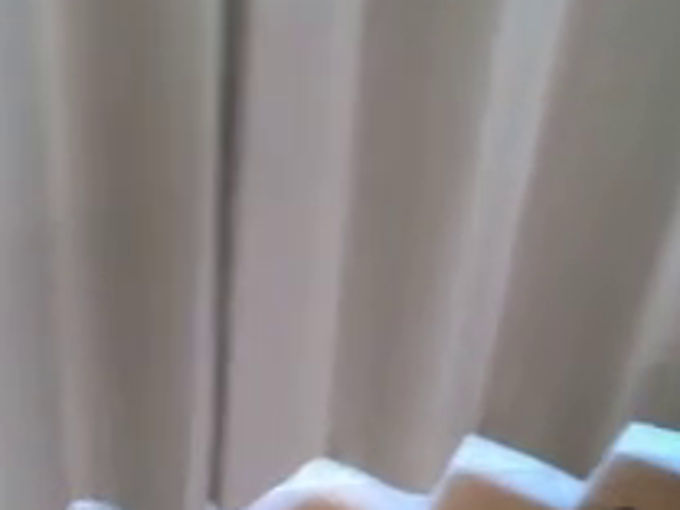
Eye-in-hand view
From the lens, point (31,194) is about 82.9 centimetres away.
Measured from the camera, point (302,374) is 101.0 centimetres away.
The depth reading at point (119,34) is 75.9 centimetres.
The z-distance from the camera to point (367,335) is 100.5 centimetres.
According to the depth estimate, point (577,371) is 108.5 centimetres from the camera.
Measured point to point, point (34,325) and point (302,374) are 25.7 centimetres apart.
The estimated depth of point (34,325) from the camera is 89.7 centimetres.
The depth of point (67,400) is 96.5 centimetres.
